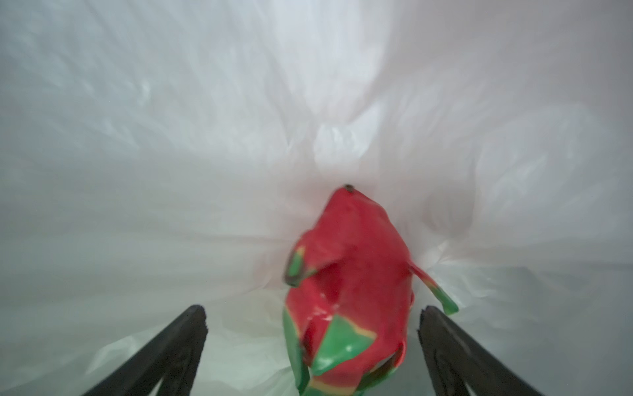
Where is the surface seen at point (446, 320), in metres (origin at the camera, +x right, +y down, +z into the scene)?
(0.048, 0.044, 0.081)

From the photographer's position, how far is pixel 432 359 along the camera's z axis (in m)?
0.086

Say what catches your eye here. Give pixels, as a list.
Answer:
- pink-red dragon fruit [349,275]

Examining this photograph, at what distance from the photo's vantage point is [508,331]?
0.165 metres

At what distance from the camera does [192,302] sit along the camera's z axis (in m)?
0.221

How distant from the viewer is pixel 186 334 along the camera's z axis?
8.0 cm

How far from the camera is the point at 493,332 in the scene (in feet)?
0.552

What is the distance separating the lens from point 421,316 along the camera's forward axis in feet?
0.313

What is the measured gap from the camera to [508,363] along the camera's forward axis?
161 mm

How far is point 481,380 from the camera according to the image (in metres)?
0.062
